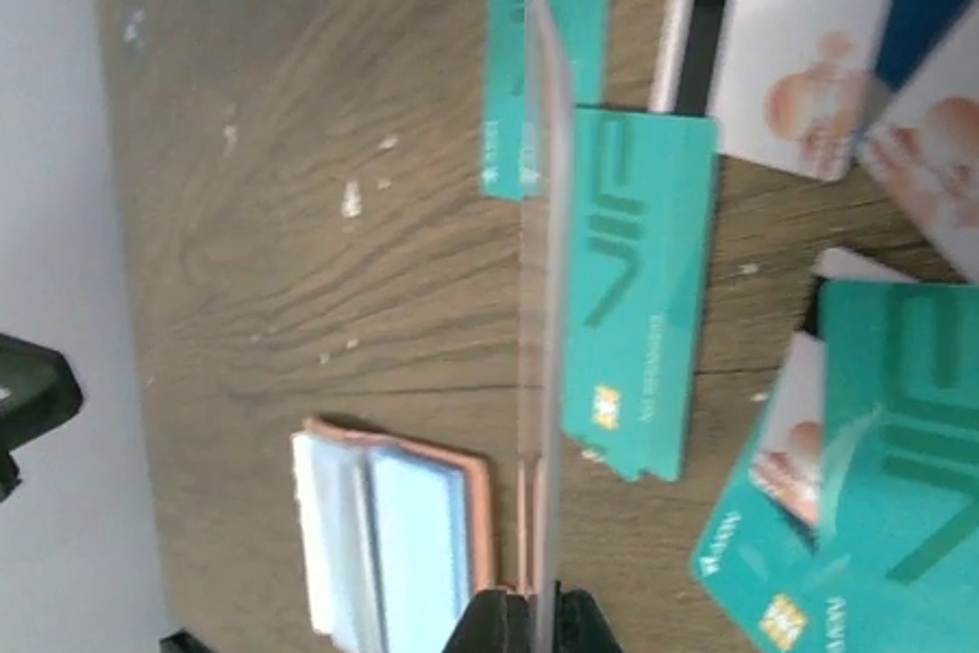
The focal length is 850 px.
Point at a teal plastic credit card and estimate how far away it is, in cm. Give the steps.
Location: (642, 164)
Edge pixels: (630, 478), (647, 115)
Span in the image = sqrt((647 - 630)**2 + (478 - 115)**2) = 363 px
True span ~ 9.1 cm
Distance = focal length * true span / span in the image = 850 * 9.1 / 363 = 21.3 cm
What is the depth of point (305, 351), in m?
0.404
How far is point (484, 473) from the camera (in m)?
0.276
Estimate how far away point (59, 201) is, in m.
0.791
